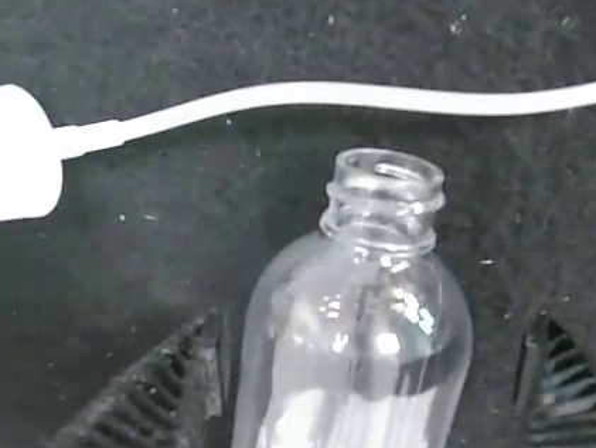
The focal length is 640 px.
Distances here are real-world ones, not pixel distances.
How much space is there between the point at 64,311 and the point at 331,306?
0.223 feet

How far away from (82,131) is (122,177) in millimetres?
13

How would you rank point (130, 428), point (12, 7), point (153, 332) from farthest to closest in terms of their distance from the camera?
point (153, 332), point (12, 7), point (130, 428)

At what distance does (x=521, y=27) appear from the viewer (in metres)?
0.125

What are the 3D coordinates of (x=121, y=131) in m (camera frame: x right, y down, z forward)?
(-0.035, -0.018, 0.127)

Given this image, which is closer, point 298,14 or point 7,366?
point 298,14

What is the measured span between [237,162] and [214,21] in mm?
27

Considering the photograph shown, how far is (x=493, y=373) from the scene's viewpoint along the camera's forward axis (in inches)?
6.03

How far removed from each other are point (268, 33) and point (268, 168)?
0.026 meters

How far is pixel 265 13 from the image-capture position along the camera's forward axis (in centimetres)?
12.3

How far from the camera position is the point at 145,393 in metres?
0.103

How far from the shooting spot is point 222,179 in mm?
134

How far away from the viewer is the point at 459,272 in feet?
0.470

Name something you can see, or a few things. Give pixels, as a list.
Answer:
- clear bottle (348, 401)

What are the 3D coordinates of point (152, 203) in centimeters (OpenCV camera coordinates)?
(-3.1, -0.4, 13.6)

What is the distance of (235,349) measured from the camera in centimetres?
14.8

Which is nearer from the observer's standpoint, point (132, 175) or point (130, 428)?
point (130, 428)

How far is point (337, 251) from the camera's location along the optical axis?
113 mm
